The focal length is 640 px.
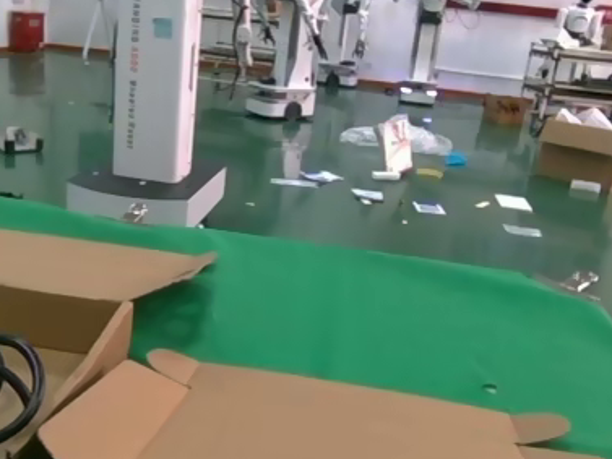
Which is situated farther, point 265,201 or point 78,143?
point 78,143

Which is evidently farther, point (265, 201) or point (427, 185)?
point (427, 185)

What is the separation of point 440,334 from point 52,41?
24.226 feet

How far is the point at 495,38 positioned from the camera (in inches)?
260.26

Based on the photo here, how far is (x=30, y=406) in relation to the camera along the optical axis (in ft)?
1.098

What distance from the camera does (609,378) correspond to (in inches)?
22.39

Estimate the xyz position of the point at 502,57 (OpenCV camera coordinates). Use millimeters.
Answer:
(2012, -1770, 6654)

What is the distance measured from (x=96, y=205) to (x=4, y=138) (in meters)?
1.854

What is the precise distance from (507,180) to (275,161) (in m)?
1.619

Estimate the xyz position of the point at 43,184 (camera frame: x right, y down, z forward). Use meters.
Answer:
(-1.428, -0.246, 3.366)

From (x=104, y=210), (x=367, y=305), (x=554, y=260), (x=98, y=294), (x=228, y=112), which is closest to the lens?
(x=98, y=294)

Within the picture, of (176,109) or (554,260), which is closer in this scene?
(176,109)

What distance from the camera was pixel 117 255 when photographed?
2.194 feet

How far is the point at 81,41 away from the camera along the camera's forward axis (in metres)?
6.899

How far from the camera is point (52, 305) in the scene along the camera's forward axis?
48.5 cm

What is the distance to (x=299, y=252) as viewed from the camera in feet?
2.472

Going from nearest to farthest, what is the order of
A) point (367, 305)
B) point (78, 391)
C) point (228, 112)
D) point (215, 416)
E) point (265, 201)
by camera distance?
point (78, 391) → point (215, 416) → point (367, 305) → point (265, 201) → point (228, 112)

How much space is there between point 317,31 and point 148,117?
3409 millimetres

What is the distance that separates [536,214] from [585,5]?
3.596m

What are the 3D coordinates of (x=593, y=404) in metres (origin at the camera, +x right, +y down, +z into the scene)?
(0.231, 0.142, 0.525)

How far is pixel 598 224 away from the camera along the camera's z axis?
12.465 ft

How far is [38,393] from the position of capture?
34.0 centimetres

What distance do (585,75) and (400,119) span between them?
2260 millimetres
